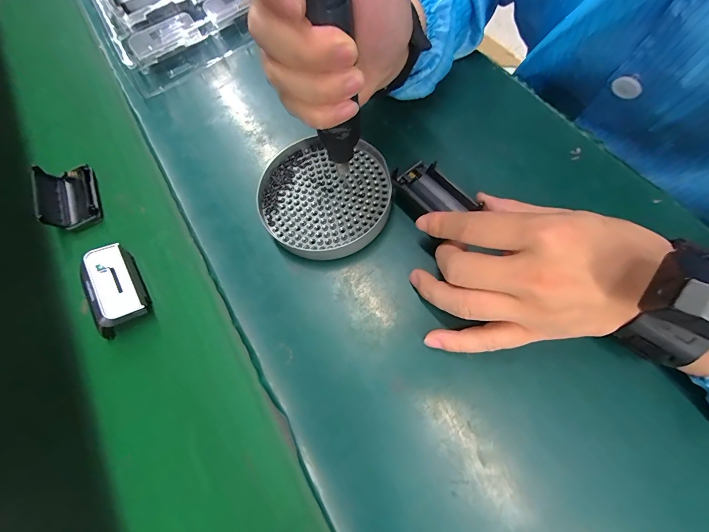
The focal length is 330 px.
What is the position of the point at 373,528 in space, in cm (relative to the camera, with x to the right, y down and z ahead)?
(1.2, 15.9, 20.0)

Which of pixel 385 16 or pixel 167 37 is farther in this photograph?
pixel 167 37

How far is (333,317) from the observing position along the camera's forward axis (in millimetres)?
261

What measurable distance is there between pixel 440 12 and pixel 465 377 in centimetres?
27.5

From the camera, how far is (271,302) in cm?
26.9

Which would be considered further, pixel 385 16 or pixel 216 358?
pixel 216 358

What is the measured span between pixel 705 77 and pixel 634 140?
7.6cm

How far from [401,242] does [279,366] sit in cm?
13.7

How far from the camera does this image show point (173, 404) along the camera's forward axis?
0.883 feet

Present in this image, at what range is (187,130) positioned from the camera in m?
0.352

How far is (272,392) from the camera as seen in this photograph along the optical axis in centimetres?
24.5

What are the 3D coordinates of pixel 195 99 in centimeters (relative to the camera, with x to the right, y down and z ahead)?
(-17.8, -18.7, 37.2)

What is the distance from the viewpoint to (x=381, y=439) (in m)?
0.224

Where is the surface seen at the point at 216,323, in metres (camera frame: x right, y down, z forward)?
(-0.122, 0.051, 0.294)

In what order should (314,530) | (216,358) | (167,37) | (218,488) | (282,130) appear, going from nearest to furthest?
(314,530)
(218,488)
(216,358)
(282,130)
(167,37)

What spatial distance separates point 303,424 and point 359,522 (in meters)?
0.066

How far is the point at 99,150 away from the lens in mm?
364

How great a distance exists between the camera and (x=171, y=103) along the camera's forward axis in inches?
14.72

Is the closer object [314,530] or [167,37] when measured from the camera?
[314,530]

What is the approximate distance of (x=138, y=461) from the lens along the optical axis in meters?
0.250

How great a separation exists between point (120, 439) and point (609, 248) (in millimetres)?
359

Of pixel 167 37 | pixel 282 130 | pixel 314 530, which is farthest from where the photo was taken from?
pixel 167 37

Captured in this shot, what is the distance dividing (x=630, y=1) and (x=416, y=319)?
0.242 metres
